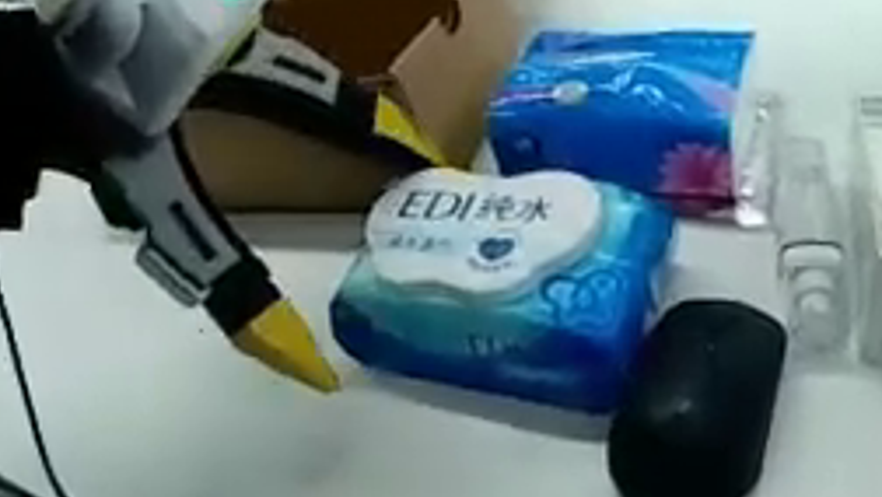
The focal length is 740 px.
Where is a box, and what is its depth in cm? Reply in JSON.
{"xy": [442, 71], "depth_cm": 40.7}
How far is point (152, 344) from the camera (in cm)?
41.6
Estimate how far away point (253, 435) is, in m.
0.349
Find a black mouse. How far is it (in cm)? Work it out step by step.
Pixel: (691, 425)
Edges: (624, 399), (768, 432)
Apparent size = √((768 − 624)² + (432 − 399)²) = 148 px
Physical size ≈ 5.6 cm
Distance from the camera = focal length × physical size ÷ apparent size = 740 × 5.6 ÷ 148 = 28.0 cm
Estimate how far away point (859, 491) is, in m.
0.259
